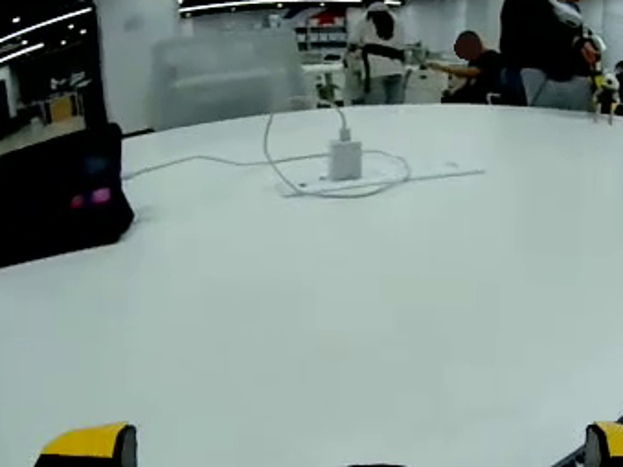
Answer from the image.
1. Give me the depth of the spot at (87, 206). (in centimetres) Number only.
40.5
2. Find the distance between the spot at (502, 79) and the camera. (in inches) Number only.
55.5
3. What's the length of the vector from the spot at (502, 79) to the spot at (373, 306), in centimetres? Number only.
152.4
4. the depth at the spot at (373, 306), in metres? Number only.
0.287
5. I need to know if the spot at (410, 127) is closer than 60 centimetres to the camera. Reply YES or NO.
NO
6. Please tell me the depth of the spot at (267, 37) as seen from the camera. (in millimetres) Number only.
1101
